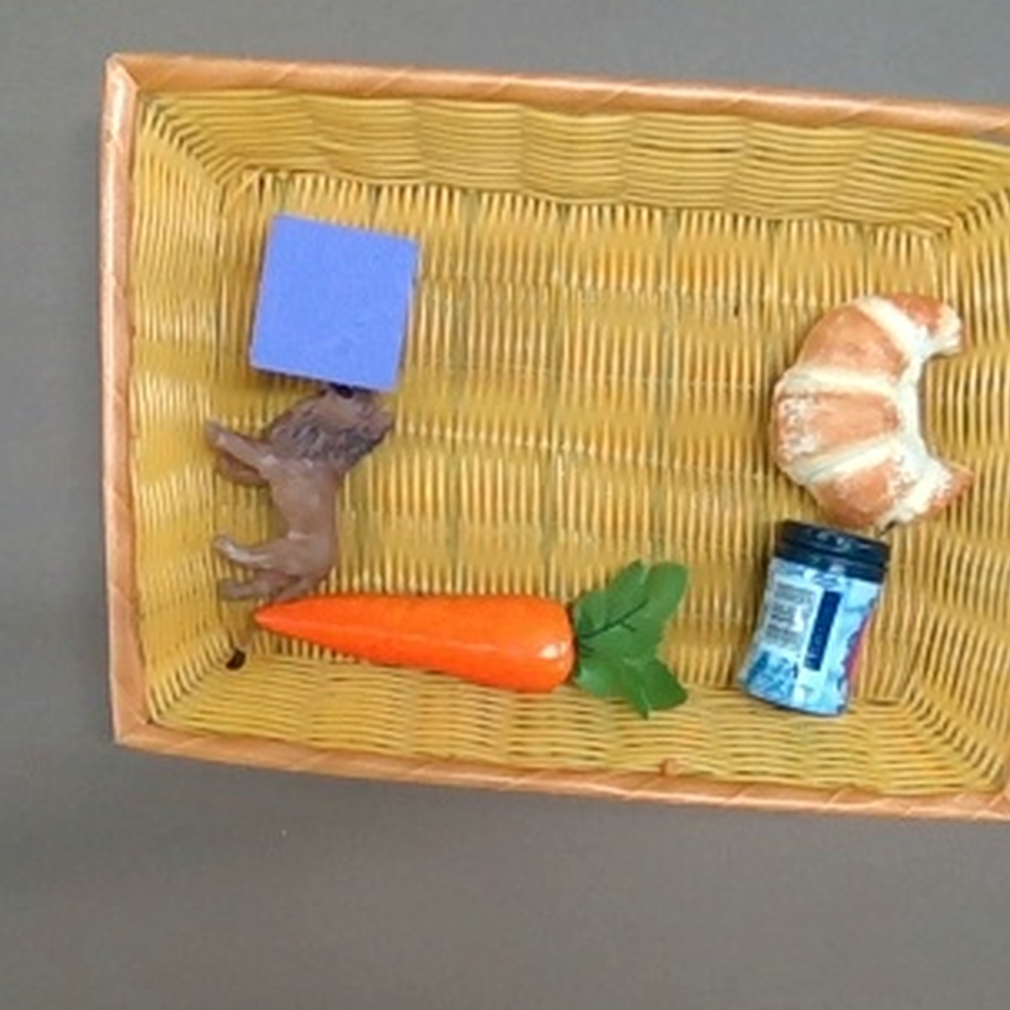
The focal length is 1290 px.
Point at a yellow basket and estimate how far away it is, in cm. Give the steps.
Position in the image: (134, 393)
Endpoints: (563, 792), (606, 86)
Apparent size = √((606 − 563)² + (792 − 86)²) = 707 px
Real size ≈ 28.4 cm
Distance = focal length × real size / apparent size = 1290 × 28.4 / 707 = 51.8 cm
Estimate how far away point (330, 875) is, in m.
0.613
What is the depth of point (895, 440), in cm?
53.1
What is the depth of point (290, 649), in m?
0.592
